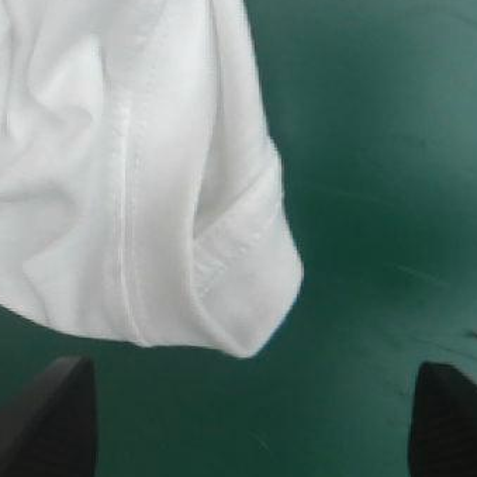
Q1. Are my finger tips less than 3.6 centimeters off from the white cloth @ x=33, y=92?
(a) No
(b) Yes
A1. a

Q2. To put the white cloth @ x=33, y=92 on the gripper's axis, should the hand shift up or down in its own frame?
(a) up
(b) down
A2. a

